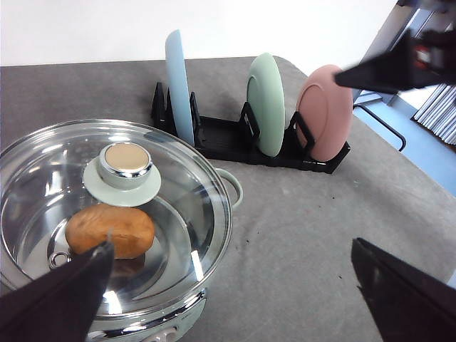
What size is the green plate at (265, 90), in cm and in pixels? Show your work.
Real span ≈ 19.6 cm
Edges: (260, 55), (271, 156)
Span in the image = √((271 - 260)² + (156 - 55)²) = 102 px
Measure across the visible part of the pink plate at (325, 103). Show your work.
Real span ≈ 17.6 cm
Edges: (315, 71), (339, 150)
Span in the image = √((339 - 315)² + (150 - 71)²) = 83 px
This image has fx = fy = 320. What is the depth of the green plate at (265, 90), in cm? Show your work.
Depth = focal length · real span / span in the image = 320 · 19.6 / 102 = 61.5 cm
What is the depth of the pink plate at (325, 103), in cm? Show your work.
Depth = focal length · real span / span in the image = 320 · 17.6 / 83 = 67.9 cm
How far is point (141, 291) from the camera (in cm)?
38.0
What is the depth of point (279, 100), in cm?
57.5
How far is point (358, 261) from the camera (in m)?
0.107
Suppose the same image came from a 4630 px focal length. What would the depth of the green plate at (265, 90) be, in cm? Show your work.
Depth = focal length · real span / span in the image = 4630 · 19.6 / 102 = 889.7 cm
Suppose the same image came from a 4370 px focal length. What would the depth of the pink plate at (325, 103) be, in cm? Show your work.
Depth = focal length · real span / span in the image = 4370 · 17.6 / 83 = 926.7 cm
